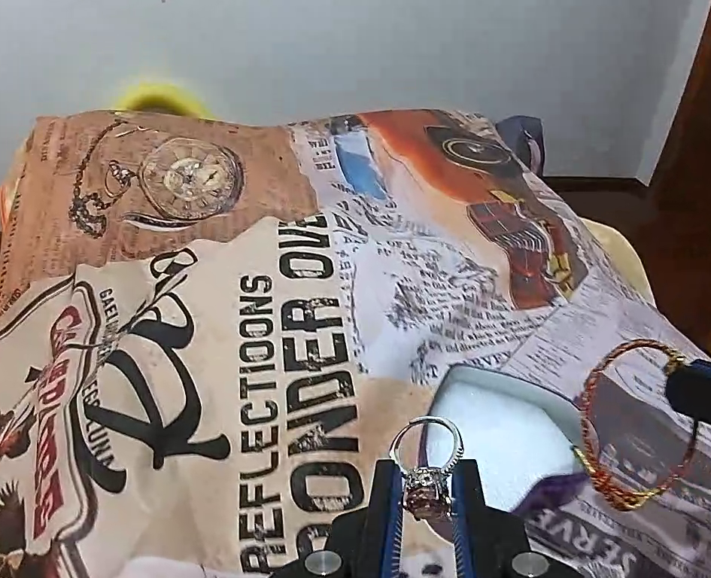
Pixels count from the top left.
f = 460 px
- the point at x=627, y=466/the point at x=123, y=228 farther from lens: the point at x=123, y=228
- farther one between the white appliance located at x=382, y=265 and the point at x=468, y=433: white appliance not found
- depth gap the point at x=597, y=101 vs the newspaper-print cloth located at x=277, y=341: 1.32 m
